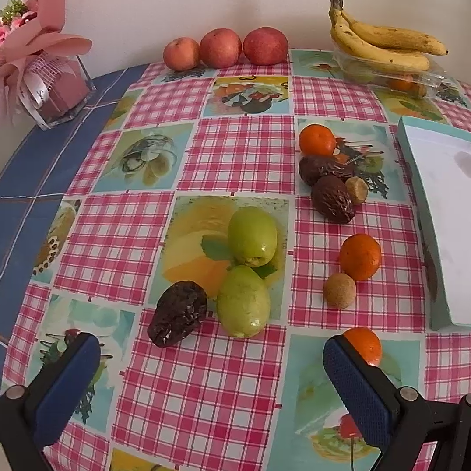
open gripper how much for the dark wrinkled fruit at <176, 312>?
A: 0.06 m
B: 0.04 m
B
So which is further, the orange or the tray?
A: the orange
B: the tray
B
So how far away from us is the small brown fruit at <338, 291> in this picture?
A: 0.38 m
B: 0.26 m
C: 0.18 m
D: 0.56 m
C
